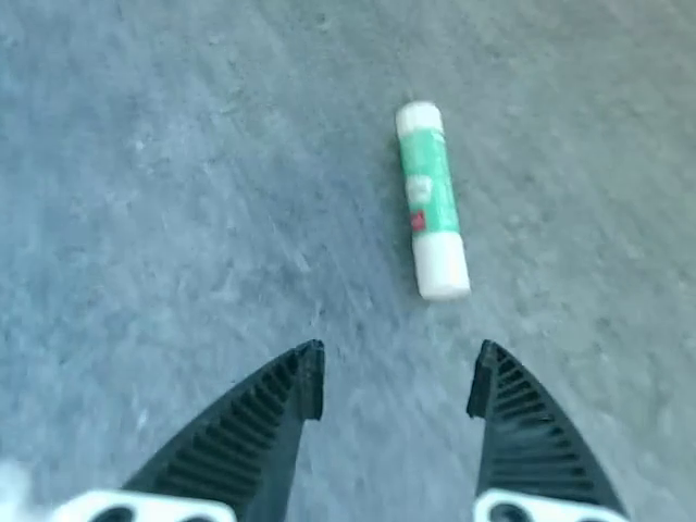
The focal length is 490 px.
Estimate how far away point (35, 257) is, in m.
0.20
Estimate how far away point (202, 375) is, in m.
0.19
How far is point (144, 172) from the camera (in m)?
0.22
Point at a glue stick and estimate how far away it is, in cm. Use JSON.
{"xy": [433, 201], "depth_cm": 20.2}
